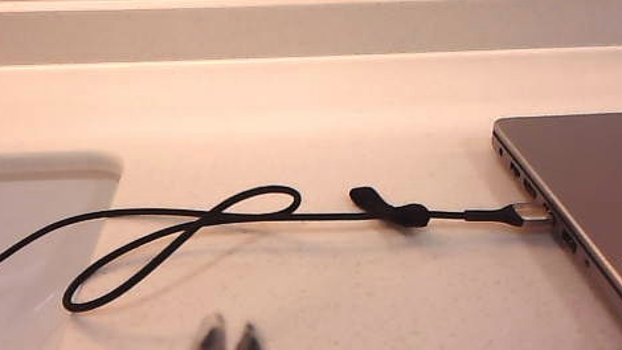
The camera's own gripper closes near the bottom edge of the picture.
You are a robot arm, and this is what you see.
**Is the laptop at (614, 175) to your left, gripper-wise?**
no

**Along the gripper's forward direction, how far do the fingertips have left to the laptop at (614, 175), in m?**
approximately 0.192 m

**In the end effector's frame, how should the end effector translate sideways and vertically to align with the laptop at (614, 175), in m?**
0.174 m right / 0.102 m down

